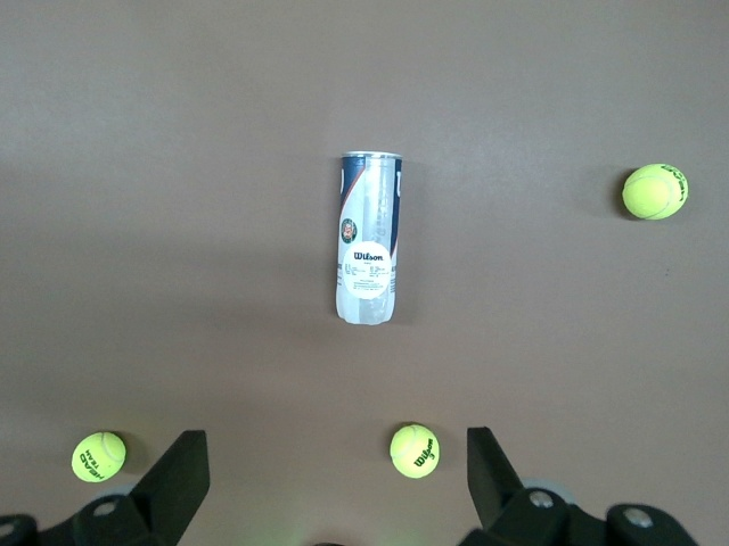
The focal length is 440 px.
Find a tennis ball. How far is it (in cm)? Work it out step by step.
Position in the image: (656, 190)
Opposite edges: (654, 164), (654, 218)
Size in the image = 218 - 164 = 54 px
True size ≈ 6.4 cm
Distance = focal length × true size / size in the image = 440 × 6.4 / 54 = 52.1 cm
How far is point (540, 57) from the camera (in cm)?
54.2
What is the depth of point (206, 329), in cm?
63.2
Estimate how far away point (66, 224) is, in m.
0.620
